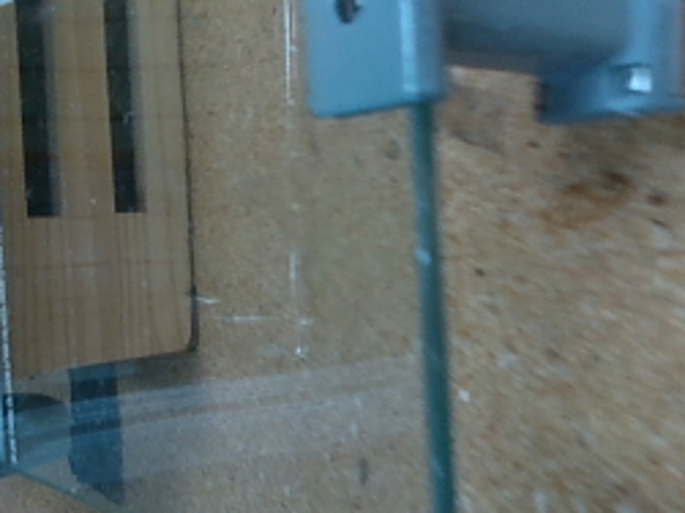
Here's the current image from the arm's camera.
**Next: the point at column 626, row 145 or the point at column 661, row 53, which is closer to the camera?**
The point at column 661, row 53

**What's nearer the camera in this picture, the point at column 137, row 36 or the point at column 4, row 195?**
The point at column 4, row 195

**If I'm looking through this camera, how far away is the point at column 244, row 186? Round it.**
24 cm

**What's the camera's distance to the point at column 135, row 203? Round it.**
25 cm

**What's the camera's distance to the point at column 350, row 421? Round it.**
20 cm

